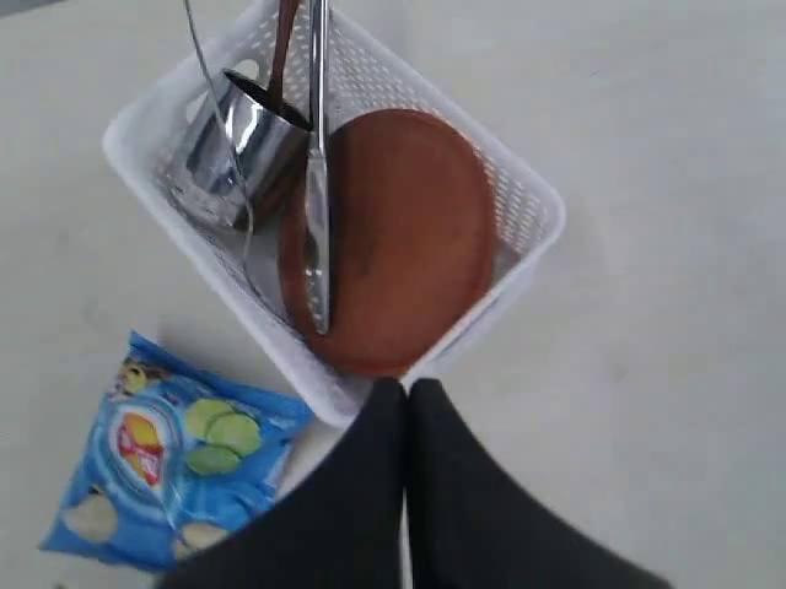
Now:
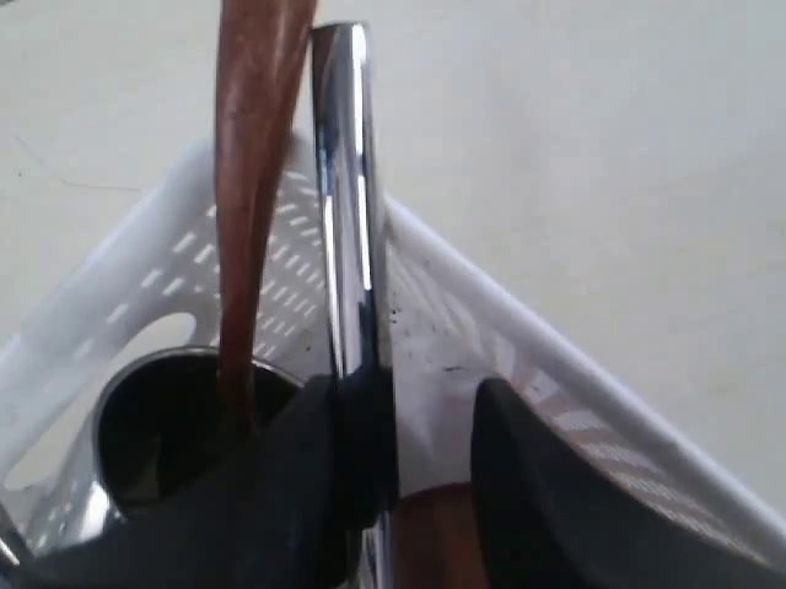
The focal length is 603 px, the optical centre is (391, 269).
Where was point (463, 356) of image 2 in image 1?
hidden
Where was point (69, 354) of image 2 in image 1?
[223, 55]
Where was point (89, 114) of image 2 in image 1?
[204, 29]
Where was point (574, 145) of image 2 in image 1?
[423, 43]
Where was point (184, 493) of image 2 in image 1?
on the gripper
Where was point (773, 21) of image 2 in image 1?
out of view
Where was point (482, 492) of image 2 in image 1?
on the gripper
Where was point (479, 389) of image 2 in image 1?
on the gripper
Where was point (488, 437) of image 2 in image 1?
on the gripper
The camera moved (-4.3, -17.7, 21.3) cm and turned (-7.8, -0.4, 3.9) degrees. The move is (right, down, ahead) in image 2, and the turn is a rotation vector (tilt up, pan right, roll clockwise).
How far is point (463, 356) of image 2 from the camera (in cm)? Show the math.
In image 1: hidden, so can't triangulate
Depth by eye ≈ 17.6 cm
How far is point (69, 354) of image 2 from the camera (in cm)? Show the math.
In image 1: (223, 55)
Lens distortion: small
Without the rotation = (223, 55) rotated by (7.8, 0.4, -3.9) degrees = (200, -29)
Parallax in y = -29 - 354 = -383 px
Pixels from centre = -29 - 269 = -298 px
Depth = (focal length * move down - pixels from centre * move ahead) / parallax = (603 * (-17.7) - (-298) * 21.3) / (-383) = (-10673.1 - (-6347.4)) / (-383) = -4325.7 / (-383) = 11.3 cm
